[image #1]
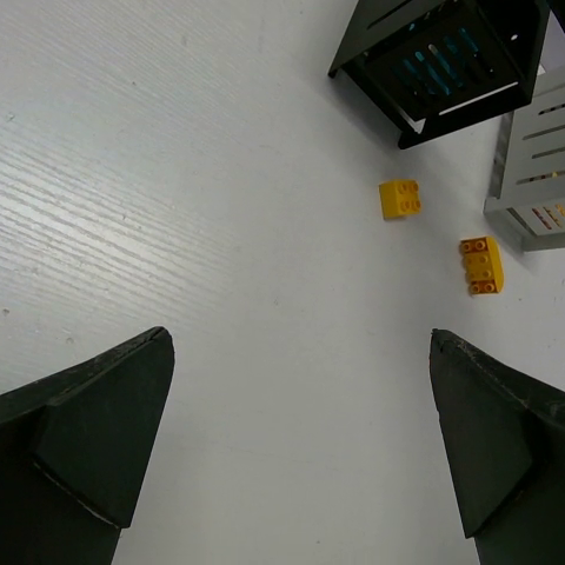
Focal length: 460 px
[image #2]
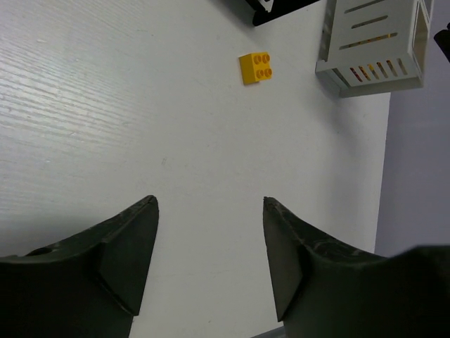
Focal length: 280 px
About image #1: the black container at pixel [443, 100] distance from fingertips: 319 mm
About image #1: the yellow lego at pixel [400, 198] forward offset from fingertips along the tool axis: 247 mm
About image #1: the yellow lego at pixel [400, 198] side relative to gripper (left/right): right
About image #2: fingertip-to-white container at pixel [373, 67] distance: 405 mm
